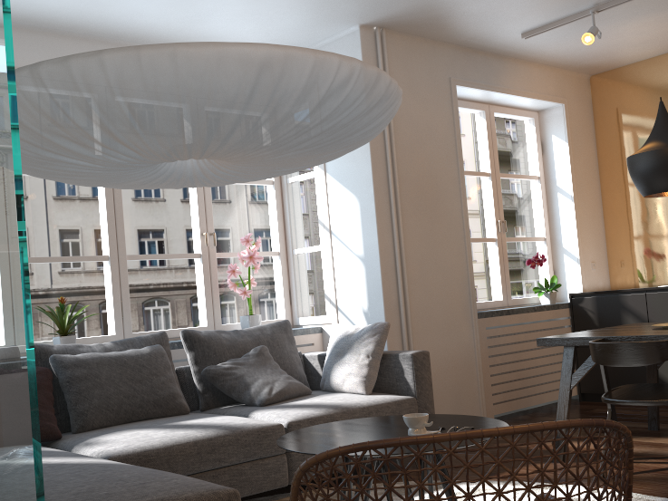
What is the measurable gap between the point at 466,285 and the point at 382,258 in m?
0.86

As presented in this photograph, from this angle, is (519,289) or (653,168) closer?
(653,168)

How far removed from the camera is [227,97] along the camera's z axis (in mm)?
2118

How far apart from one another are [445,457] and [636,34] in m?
5.59

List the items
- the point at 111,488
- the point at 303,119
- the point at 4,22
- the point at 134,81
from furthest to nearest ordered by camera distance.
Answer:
the point at 111,488 → the point at 303,119 → the point at 134,81 → the point at 4,22

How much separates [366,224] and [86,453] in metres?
2.56

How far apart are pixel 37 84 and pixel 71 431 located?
2381mm

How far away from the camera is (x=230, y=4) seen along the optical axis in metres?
4.79

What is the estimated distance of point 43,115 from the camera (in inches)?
84.4

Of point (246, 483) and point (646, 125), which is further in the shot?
point (646, 125)

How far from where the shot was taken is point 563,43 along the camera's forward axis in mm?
6248

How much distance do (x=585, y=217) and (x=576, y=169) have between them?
42 cm

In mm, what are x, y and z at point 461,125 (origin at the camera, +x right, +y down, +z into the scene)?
(8203, -8041, 52445)

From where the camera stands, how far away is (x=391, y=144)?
546 cm

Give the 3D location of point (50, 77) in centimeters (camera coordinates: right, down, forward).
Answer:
(-73, -44, 204)

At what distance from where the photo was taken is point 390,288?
531cm

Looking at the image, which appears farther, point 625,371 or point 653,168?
point 625,371

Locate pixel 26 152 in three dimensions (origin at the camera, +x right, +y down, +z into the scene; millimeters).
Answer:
(-920, -293, 2365)

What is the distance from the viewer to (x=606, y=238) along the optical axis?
7.19 meters

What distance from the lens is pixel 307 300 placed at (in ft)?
106

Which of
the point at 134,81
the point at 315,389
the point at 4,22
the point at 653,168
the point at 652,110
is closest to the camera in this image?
the point at 4,22

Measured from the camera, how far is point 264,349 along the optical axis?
4789mm

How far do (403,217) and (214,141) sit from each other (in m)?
3.24
